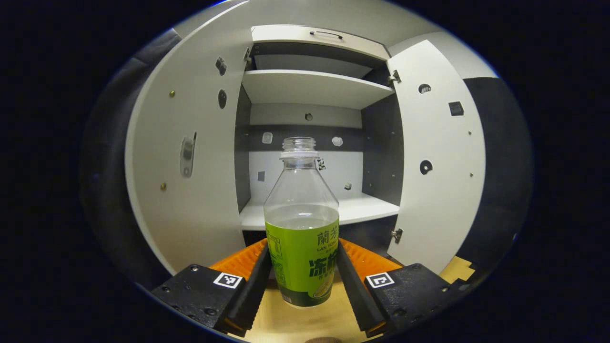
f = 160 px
Q: If I drew a straight line from pixel (359, 241) to pixel (275, 85), how long would it be? Use metres. A rough figure will do.
A: 0.72 m
Q: Taking depth into account, what's the distance between the open cabinet at (314, 88) and the shelves at (366, 209)? Use metres. A rough figure will do.
A: 0.47 m
Q: Estimate depth: the open cabinet at (314, 88). Use metres. A rough figure will do.
A: 0.44 m
Q: whats closer to the camera pixel (318, 147) or the shelves at (366, 209)
A: The shelves at (366, 209)
Q: How far into the scene is pixel (275, 85), counting from the camera? Use metres. A rough figure will do.
A: 0.40 m
Q: How much greater is the camera distance to pixel (291, 93) than to pixel (216, 211)? Use metres. A rough figure will do.
A: 0.27 m
Q: Who's closer to the camera, pixel (407, 125) or pixel (359, 241)?
A: Pixel (407, 125)
Q: Distance of pixel (296, 140) from camera < 0.3 m? Return a boolean.
A: True
